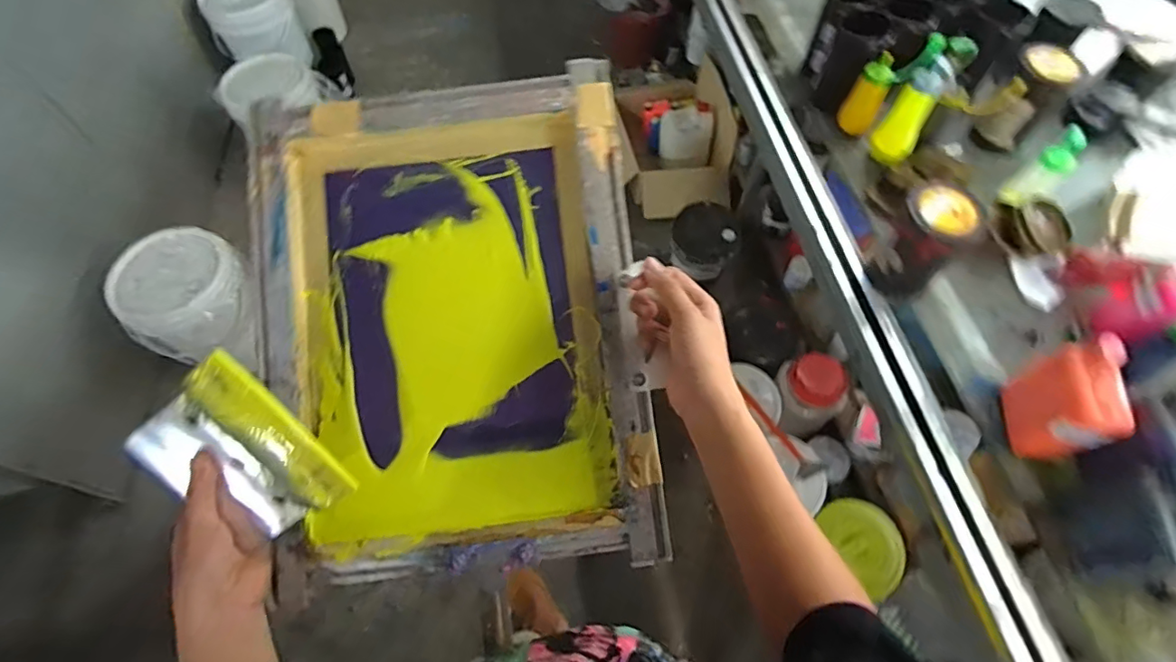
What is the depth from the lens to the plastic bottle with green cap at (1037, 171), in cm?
91.8
